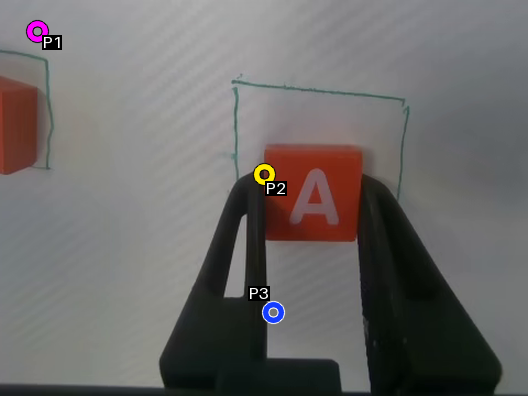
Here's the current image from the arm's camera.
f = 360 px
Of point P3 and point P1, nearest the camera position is point P1.
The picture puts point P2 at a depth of 11.2 centimeters.
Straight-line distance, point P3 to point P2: 6.7 centimeters.
